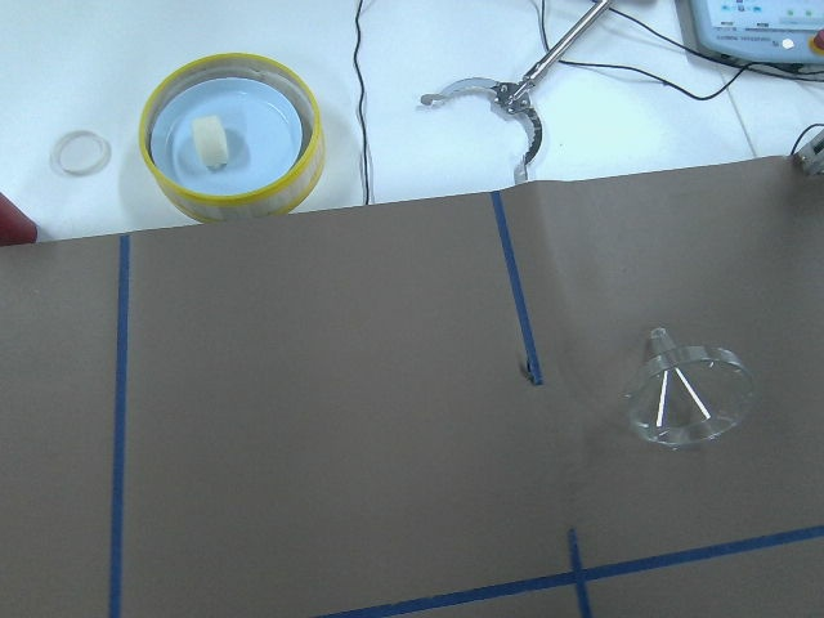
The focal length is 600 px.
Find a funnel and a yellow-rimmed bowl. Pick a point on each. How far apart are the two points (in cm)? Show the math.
Funnel: pixel (685, 394), depth ≈ 59.7 cm
Yellow-rimmed bowl: pixel (231, 131), depth ≈ 72.6 cm
Gap across the image ≈ 57.8 cm
Depth gap = 72.6 - 59.7 = 12.9 cm
Straight-line distance = √(gap across the image² + depth gap²) = √(57.8² + 12.9²) = 59.2 cm
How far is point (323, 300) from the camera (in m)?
0.613
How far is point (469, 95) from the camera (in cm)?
83.7
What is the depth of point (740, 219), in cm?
66.9
